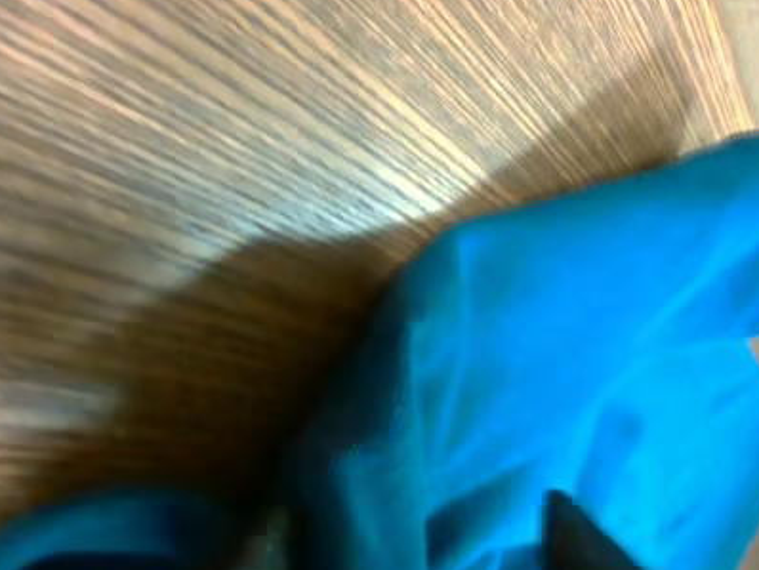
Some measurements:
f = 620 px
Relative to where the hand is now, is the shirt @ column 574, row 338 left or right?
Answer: right
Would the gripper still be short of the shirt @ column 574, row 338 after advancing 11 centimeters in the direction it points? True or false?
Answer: false
